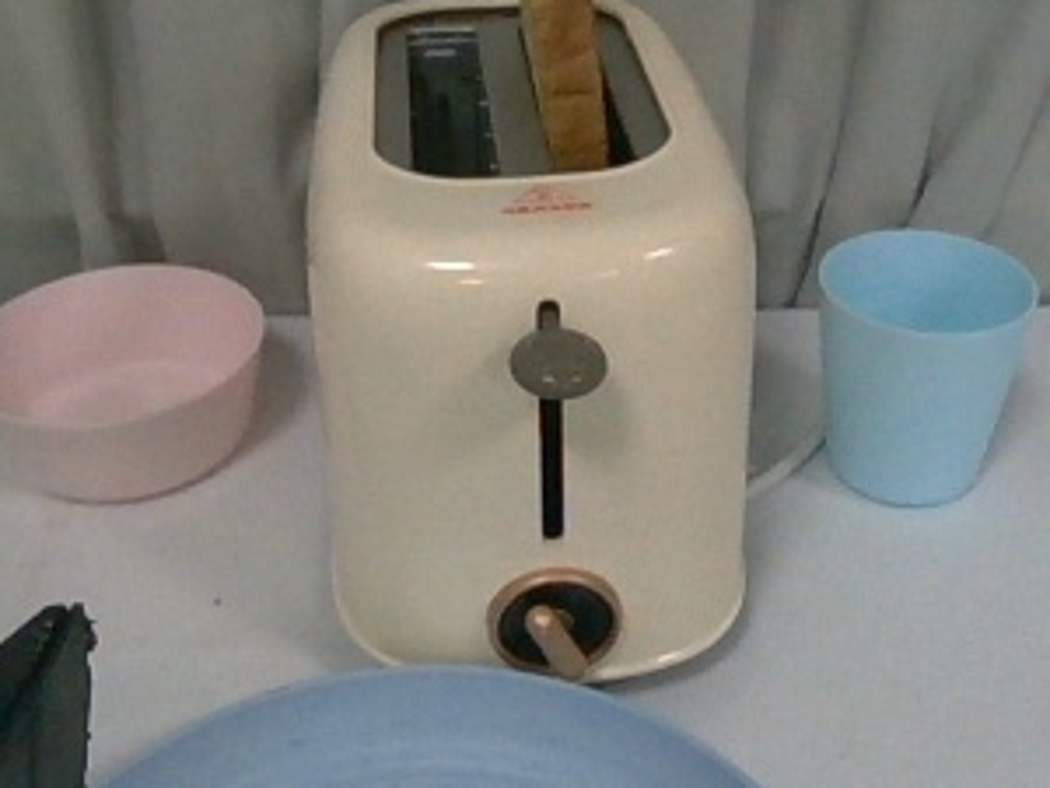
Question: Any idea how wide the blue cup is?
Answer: 66 millimeters

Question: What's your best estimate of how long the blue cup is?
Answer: 101 millimeters

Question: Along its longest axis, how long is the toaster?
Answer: 176 millimeters

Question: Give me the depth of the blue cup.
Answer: 490 millimeters

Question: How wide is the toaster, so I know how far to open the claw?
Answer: 121 millimeters

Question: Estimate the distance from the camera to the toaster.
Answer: 357 millimeters

